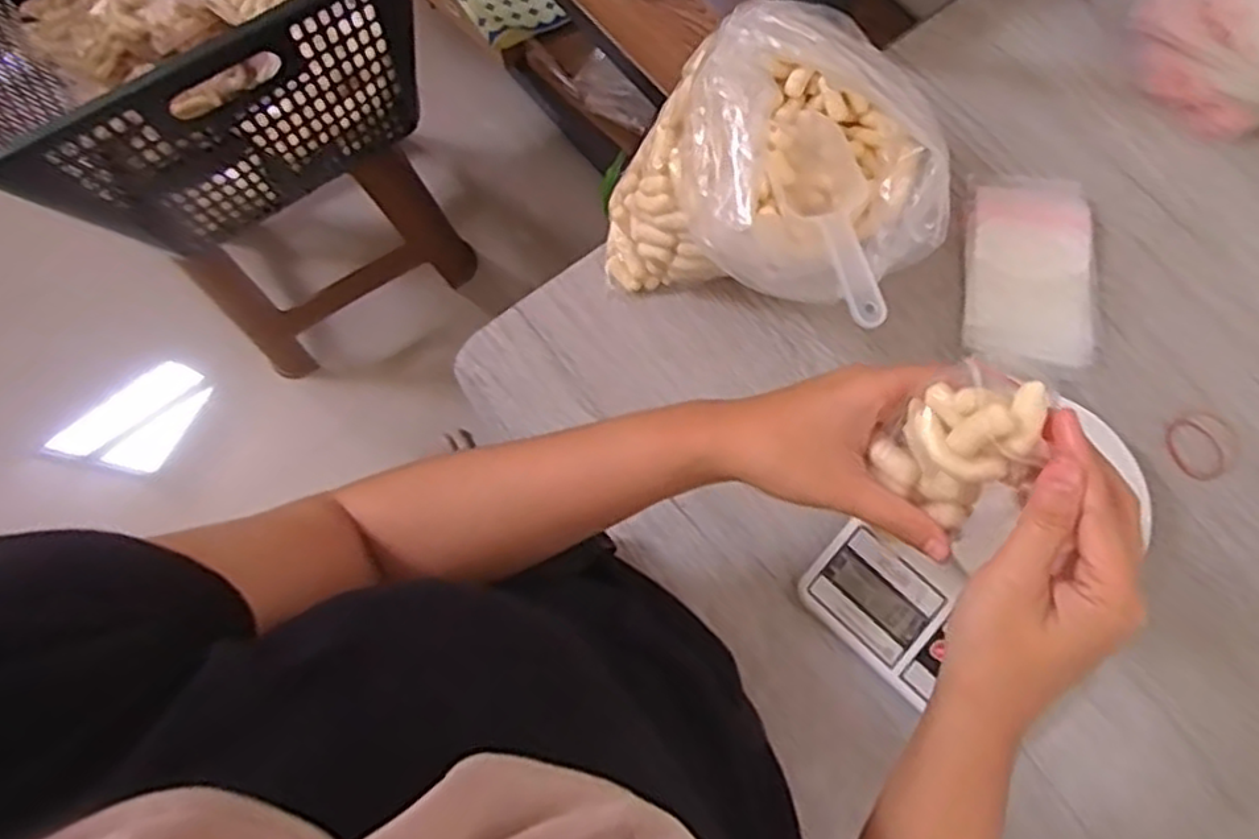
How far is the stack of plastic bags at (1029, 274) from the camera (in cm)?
60.3
